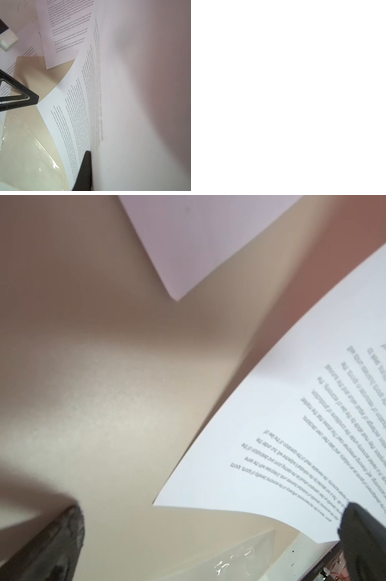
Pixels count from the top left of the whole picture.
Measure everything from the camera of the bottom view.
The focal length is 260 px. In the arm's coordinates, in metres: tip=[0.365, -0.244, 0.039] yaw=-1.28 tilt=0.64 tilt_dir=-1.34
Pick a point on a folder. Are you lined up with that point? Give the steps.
Folder: pixel (16, 347)
Where the gripper would land if lowered vertically: (163, 468)
Offset right in the picture ≈ -0.037 m
Offset up in the picture ≈ 0.064 m
Picture right, in the arm's axes = (cos(yaw), sin(yaw)) = (cos(-1.28), sin(-1.28)) = (0.287, -0.958)
Picture up, in the arm's axes = (-sin(yaw), cos(yaw)) = (0.958, 0.287)
Move = offset right * picture right + offset up * picture up = -0.037 * (0.287, -0.958) + 0.064 * (0.958, 0.287) = (0.051, 0.054) m
Target = tip + move = (0.365, -0.244) + (0.051, 0.054) = (0.416, -0.190) m
Length of the move = sqrt(0.051^2 + 0.054^2) = 0.074 m
Lined up (within 0.02 m)? 0.074 >= 0.02, so no
